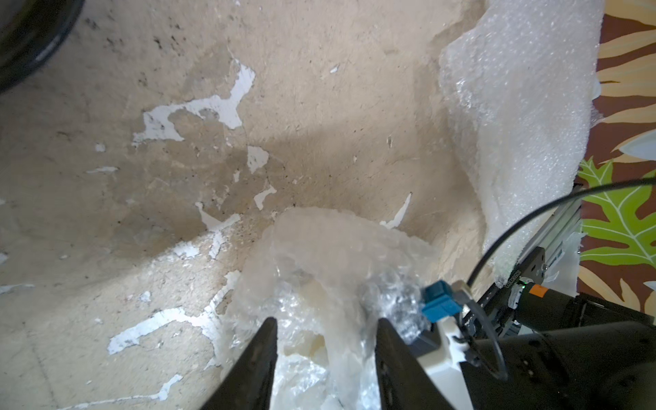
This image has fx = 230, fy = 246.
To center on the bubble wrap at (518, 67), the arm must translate right.
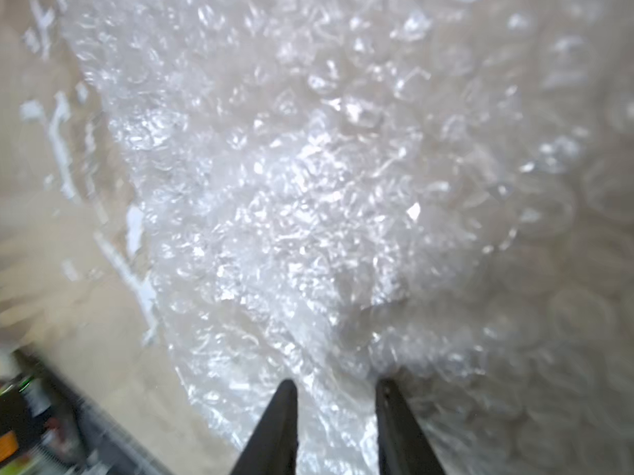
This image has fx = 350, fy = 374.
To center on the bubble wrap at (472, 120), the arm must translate right.
